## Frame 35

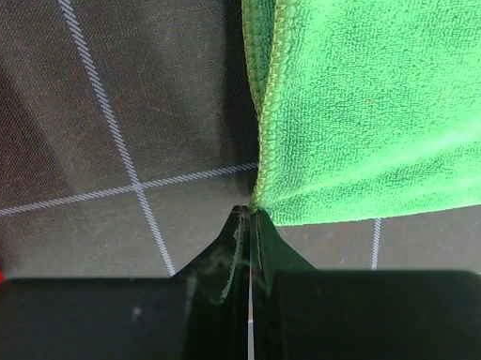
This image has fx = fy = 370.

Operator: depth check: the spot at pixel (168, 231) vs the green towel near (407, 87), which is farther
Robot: The farther one is the spot at pixel (168, 231).
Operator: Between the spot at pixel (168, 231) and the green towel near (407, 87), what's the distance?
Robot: Around 116 millimeters.
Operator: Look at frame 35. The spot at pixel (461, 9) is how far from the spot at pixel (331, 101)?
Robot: roughly 50 millimeters
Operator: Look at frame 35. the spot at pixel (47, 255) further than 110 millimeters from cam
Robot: yep
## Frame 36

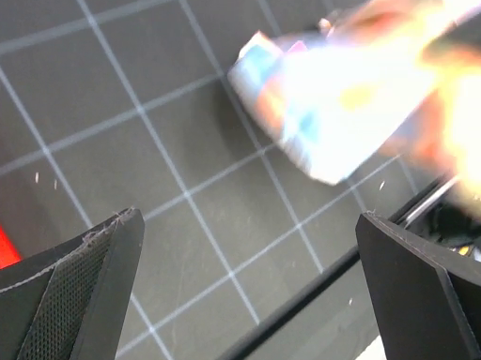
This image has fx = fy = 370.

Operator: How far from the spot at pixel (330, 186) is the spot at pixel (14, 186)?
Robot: approx 368 millimeters
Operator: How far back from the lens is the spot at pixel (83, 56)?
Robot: Approximately 397 millimeters.
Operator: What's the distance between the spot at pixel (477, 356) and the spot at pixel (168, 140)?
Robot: Straight line: 385 millimeters.
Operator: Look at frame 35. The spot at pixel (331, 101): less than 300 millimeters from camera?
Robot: yep
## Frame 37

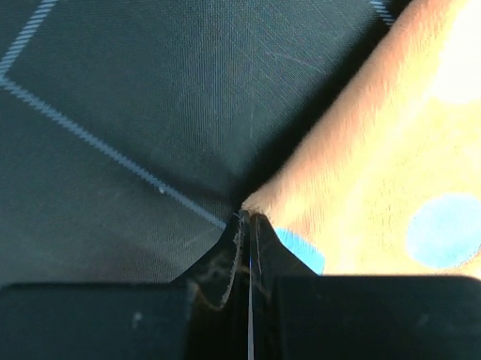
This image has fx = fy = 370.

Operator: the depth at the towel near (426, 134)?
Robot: The camera is 147 millimeters from the towel near (426, 134).
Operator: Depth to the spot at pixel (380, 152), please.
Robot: Around 146 millimeters.
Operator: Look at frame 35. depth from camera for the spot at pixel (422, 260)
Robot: 201 millimeters from the camera.
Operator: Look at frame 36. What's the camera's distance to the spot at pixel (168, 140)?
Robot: Depth: 424 millimeters.
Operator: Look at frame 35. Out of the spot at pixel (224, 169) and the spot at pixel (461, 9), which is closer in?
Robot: The spot at pixel (461, 9), by the look of it.
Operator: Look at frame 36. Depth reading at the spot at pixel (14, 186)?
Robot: The depth is 365 millimeters.
